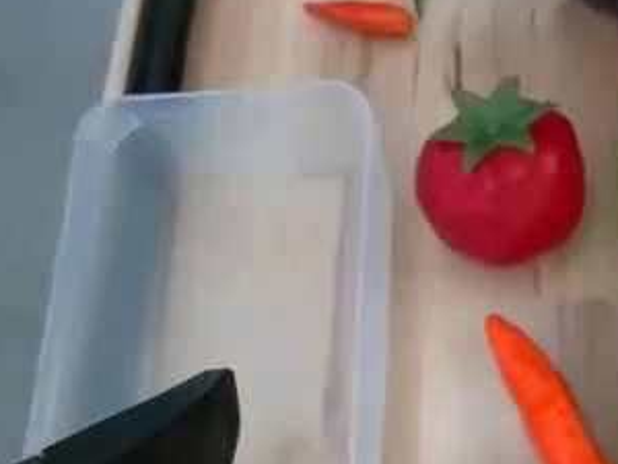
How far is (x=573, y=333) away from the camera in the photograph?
0.268 meters

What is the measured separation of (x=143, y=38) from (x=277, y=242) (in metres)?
0.133

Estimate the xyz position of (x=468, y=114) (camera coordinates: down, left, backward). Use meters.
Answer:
(-0.045, -0.062, -0.254)

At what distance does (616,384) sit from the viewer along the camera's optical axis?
0.839 feet

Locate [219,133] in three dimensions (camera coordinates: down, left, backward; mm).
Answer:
(-43, 38, -313)

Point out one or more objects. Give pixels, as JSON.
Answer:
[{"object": "clear bin", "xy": [217, 322]}]

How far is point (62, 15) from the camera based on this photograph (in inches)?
64.98

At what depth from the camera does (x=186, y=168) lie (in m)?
0.339

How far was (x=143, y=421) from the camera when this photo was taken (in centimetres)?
8.9

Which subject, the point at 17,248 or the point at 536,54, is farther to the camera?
the point at 17,248

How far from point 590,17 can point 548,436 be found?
201 mm

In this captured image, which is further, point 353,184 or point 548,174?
point 353,184

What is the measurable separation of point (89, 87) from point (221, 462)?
1.554 m

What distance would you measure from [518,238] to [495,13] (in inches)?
5.55

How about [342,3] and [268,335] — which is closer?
[268,335]

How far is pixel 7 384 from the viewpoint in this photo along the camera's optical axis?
4.493 feet

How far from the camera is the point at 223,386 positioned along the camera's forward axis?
10.3 cm

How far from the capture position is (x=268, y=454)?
0.973 ft
